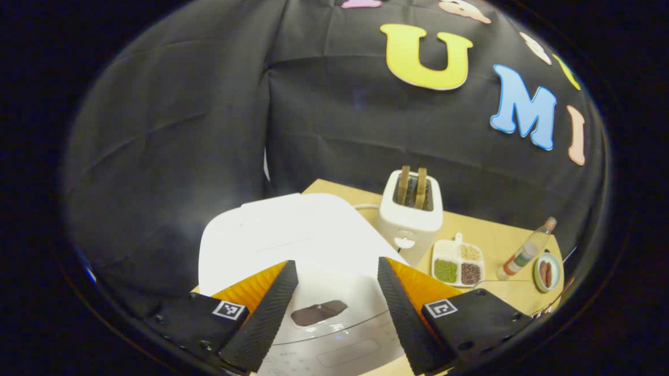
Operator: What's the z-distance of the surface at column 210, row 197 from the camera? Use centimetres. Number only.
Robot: 69
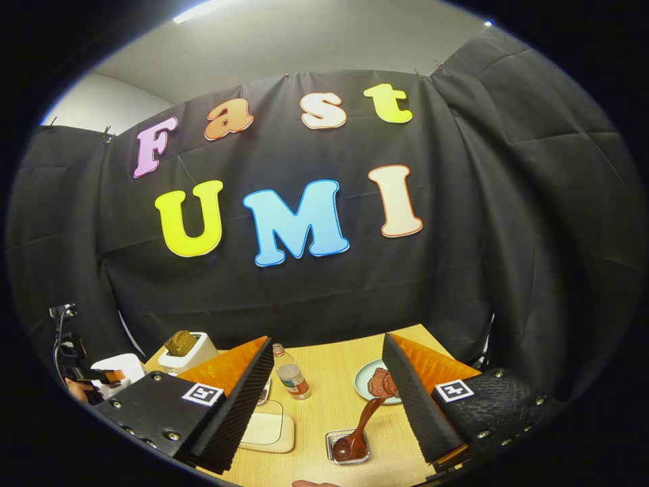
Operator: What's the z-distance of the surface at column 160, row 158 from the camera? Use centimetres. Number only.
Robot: 73
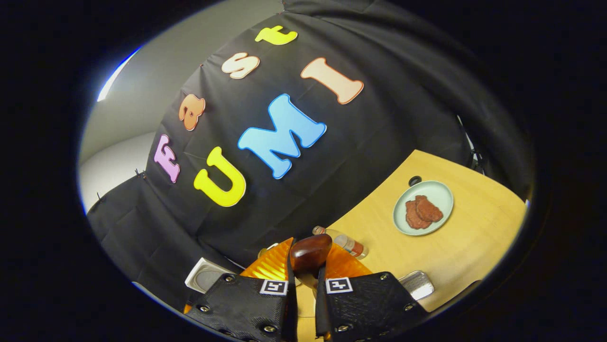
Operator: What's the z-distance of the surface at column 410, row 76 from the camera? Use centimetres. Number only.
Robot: 47
